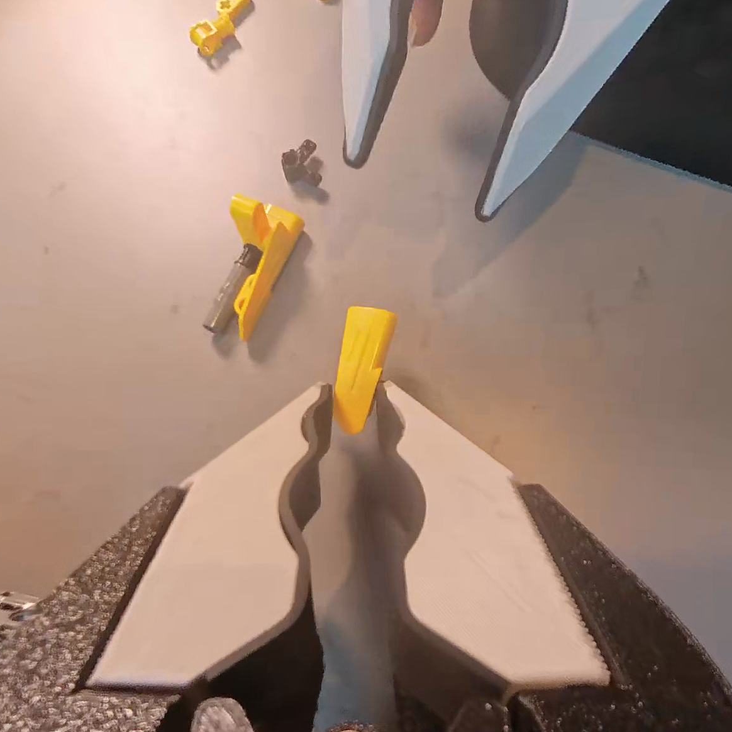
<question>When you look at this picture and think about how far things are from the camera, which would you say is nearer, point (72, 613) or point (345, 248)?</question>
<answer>Point (72, 613)</answer>
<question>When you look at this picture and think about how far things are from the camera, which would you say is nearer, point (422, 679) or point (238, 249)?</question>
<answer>Point (422, 679)</answer>
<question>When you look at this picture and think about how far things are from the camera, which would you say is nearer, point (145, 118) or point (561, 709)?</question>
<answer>Point (561, 709)</answer>
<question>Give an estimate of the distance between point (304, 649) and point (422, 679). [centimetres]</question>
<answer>Roughly 1.8 centimeters</answer>
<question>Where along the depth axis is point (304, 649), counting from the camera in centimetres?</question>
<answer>Roughly 6.6 centimeters</answer>
